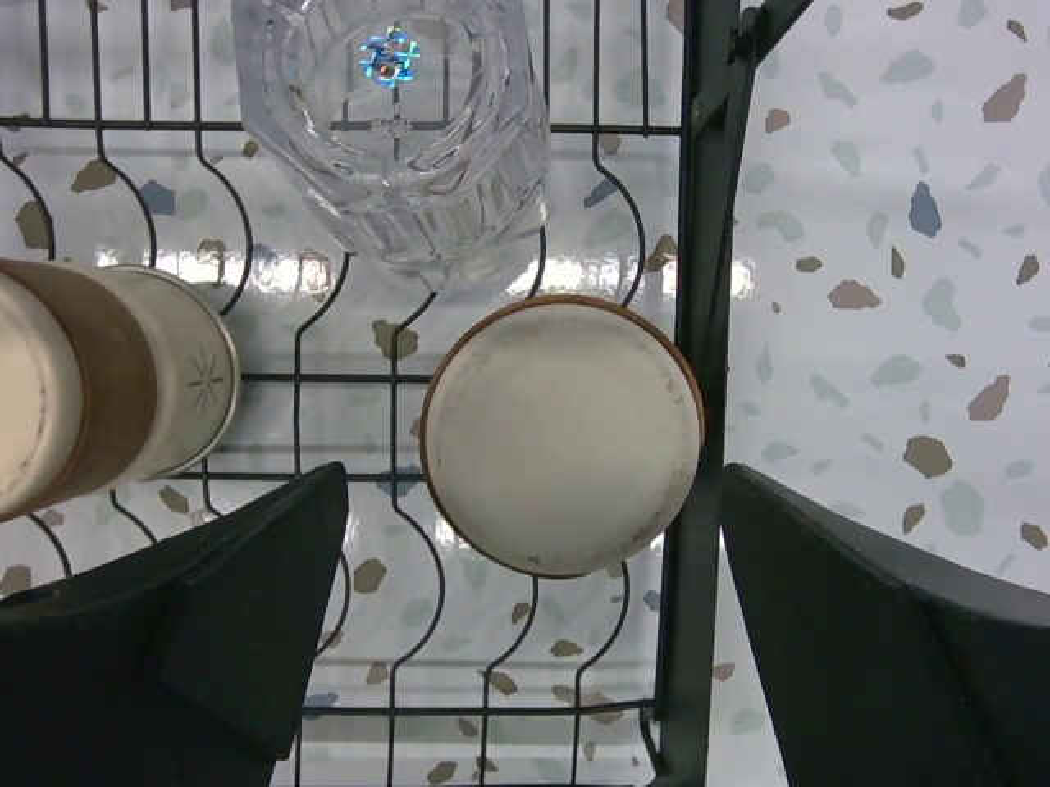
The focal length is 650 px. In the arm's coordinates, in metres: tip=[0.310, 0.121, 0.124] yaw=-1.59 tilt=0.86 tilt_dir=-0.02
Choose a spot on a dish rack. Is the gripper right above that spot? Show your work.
Dish rack: pixel (128, 163)
Where the gripper would land: (531, 480)
Gap right in the image ≈ -0.159 m
Gap up in the image ≈ 0.110 m
Image right, in the arm's axes = (cos(yaw), sin(yaw)) = (cos(-1.59), sin(-1.59)) = (-0.019, -1.000)
Image up, in the arm's axes = (-sin(yaw), cos(yaw)) = (1.000, -0.019)
Move = gap right × image right + gap up × image up = -0.159 × (-0.019, -1.000) + 0.110 × (1.000, -0.019) = (0.113, 0.157) m
Goal = tip + move = (0.310, 0.121) + (0.113, 0.157) = (0.423, 0.278) m
Length of the move = √(0.113² + 0.157²) = 0.193 m
Lined up (within 0.02 m)? 0.193 ≥ 0.02, so no
